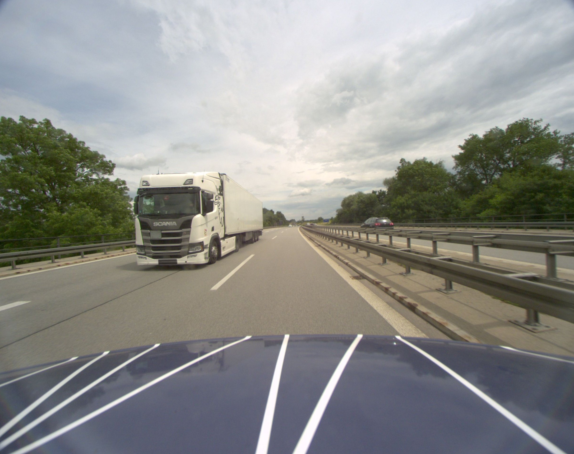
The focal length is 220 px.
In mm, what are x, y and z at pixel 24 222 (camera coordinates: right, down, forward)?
(-24117, -410, 19867)

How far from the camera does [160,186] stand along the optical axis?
7.74 meters

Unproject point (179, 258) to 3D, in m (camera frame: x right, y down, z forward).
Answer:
(-3.81, 1.13, 7.64)

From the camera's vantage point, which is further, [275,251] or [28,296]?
[275,251]

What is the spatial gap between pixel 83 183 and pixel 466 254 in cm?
3685

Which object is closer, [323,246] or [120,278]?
[120,278]

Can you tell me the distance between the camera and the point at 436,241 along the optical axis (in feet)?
19.6

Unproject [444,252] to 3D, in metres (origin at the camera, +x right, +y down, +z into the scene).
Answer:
(5.41, 0.88, 7.42)

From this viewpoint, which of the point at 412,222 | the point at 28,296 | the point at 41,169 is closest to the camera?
the point at 28,296

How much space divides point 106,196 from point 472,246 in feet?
107

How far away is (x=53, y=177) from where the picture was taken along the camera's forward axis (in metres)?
24.4

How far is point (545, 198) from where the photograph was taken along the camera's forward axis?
21.8 m

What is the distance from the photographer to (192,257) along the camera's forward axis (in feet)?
24.7

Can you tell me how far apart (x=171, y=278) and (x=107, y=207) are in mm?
26975

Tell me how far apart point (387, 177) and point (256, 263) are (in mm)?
75100

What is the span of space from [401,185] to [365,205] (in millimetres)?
19947

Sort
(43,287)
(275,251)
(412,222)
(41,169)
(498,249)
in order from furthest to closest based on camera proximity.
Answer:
(41,169) > (412,222) > (275,251) > (43,287) > (498,249)

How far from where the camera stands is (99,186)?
25317mm

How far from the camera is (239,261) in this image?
9.86 m

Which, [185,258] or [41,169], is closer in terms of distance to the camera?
[185,258]

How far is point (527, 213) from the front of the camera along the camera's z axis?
23744 millimetres

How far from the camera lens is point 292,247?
14.5 m

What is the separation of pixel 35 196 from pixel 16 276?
1972 cm
